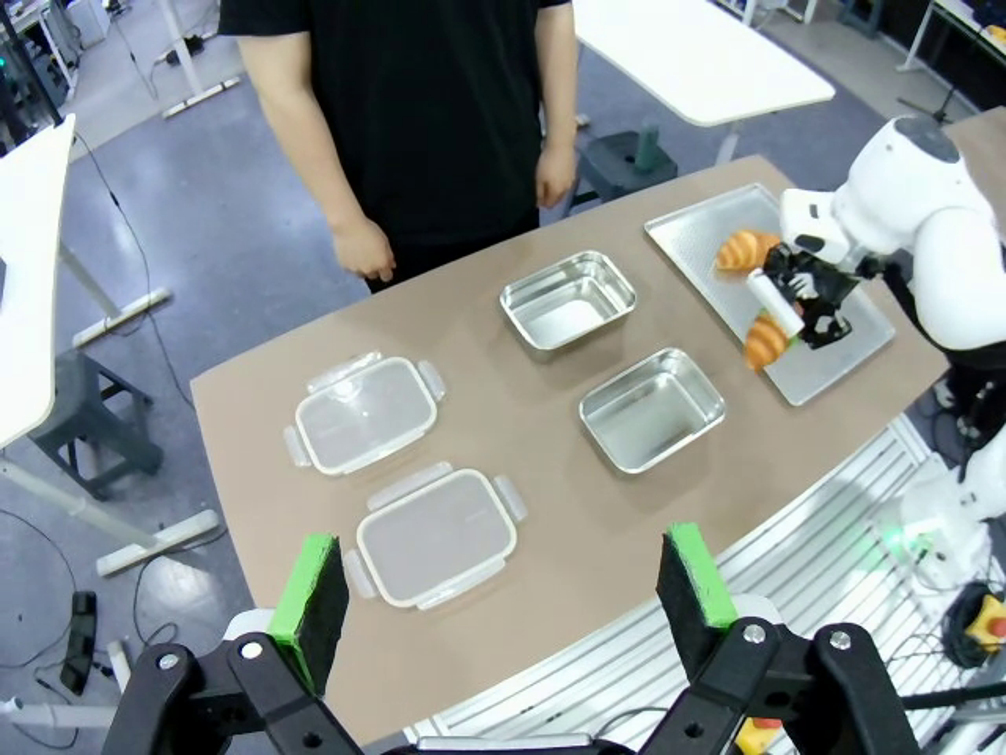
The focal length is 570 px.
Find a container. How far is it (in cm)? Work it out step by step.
Position in the image: (571, 299)
Opposite edges: (550, 266), (587, 334)
Size in the image = √((587 − 550)² + (334 − 266)²) = 77 px
True size ≈ 11.7 cm
Distance = focal length × true size / size in the image = 570 × 11.7 / 77 = 86.6 cm
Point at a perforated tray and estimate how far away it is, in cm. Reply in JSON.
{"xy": [689, 235], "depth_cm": 95.7}
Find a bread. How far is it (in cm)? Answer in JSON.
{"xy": [745, 250], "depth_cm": 88.8}
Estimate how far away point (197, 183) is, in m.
2.350
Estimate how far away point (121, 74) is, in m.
3.035
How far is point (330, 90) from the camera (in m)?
0.700
